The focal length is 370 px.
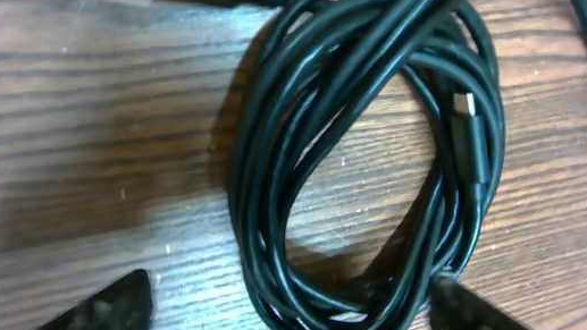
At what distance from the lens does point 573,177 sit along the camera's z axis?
0.157 meters

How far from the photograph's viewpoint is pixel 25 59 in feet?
0.326

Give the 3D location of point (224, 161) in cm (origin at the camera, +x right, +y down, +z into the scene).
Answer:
(-2.2, -0.1, 11.8)

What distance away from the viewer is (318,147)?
11.4 centimetres

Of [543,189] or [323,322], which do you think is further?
[543,189]

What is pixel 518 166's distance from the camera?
0.486 feet

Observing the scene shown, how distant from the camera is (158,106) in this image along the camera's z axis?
110 millimetres

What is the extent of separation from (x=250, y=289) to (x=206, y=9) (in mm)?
91

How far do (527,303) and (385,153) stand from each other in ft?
0.343

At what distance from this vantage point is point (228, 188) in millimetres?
117

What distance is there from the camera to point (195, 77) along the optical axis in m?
0.111

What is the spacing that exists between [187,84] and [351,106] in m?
0.050

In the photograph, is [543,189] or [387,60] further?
[543,189]

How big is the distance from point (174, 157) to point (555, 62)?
148 mm

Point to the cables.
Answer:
(363, 161)

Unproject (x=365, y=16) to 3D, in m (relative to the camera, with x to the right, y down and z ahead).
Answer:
(0.022, -0.045, 0.110)

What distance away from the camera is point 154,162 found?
0.371 ft
